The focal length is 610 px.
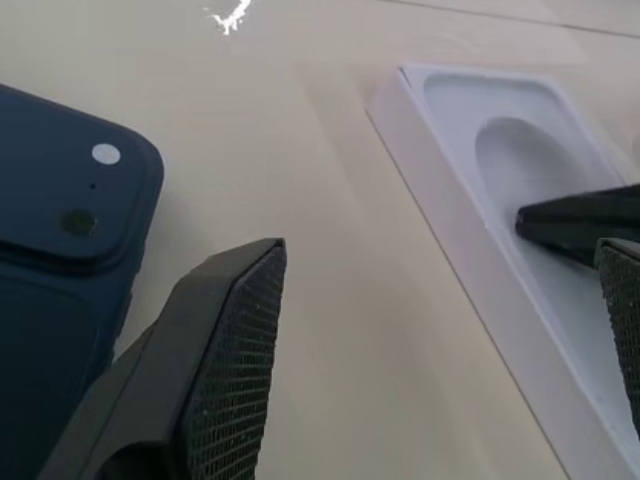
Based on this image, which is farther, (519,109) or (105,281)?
(519,109)

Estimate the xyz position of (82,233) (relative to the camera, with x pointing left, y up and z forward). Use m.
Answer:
(0.049, 0.002, 0.131)

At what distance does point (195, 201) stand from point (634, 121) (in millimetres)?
267

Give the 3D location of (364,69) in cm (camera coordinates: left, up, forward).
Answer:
(-1.7, 6.5, 22.5)

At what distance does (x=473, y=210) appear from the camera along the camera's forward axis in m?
0.185

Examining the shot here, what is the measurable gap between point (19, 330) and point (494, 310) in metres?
0.123

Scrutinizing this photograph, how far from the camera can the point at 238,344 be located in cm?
7.8

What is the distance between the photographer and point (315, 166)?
185 millimetres

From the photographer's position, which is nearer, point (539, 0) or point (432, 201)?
point (432, 201)

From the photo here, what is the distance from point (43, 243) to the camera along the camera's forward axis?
127 mm

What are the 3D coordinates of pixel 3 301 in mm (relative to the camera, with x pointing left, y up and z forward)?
(58, -11, 118)

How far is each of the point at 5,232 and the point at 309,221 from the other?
0.075 meters

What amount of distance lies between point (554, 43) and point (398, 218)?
204 mm

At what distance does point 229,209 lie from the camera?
16.1 cm

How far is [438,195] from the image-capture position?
7.58 inches

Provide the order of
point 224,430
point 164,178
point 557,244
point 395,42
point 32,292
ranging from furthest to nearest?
point 395,42 → point 557,244 → point 164,178 → point 32,292 → point 224,430

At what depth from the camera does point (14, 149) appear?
135 millimetres

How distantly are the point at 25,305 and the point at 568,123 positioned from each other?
214 mm

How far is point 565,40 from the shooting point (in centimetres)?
33.6

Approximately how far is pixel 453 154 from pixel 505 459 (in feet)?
0.308

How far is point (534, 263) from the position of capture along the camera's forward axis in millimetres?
200

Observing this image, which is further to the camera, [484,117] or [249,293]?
[484,117]

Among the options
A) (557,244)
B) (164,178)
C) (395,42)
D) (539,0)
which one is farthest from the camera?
(539,0)
